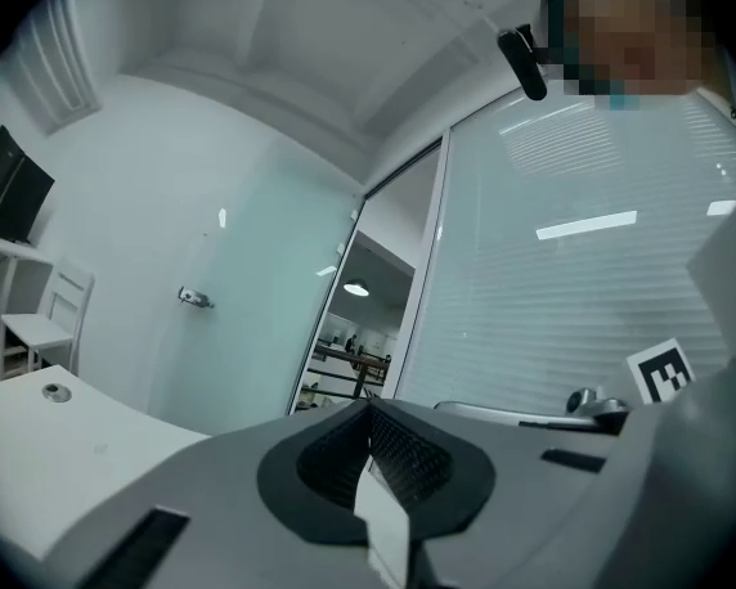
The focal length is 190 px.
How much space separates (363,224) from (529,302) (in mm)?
1648

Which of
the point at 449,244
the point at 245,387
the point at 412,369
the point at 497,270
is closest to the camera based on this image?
the point at 497,270

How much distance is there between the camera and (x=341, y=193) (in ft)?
4.85

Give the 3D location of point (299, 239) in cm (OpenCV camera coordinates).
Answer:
(-47.5, -38.1, 127.1)

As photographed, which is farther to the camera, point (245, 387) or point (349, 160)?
point (349, 160)

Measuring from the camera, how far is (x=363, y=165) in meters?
1.80

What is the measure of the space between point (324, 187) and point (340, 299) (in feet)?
11.80

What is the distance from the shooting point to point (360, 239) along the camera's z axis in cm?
191.1

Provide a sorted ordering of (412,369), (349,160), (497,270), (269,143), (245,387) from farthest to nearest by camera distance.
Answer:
(349,160) → (269,143) → (245,387) → (412,369) → (497,270)

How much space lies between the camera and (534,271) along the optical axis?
367 mm

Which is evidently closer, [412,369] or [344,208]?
[412,369]

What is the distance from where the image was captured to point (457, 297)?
20.22 inches

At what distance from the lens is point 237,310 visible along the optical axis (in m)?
1.03

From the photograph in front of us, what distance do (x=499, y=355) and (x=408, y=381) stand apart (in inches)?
10.27

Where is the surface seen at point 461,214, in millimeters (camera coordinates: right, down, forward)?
(323, -278, 609)

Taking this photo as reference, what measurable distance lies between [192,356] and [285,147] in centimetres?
160.6

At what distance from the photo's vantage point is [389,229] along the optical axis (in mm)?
1965

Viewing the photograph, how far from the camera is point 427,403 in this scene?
0.45 m

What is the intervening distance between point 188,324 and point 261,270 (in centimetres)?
55.0

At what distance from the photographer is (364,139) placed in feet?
6.02

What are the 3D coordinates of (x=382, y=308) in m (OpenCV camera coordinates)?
(0.373, 0.340, 4.847)

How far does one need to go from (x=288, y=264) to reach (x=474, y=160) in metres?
1.17

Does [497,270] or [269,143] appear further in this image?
[269,143]
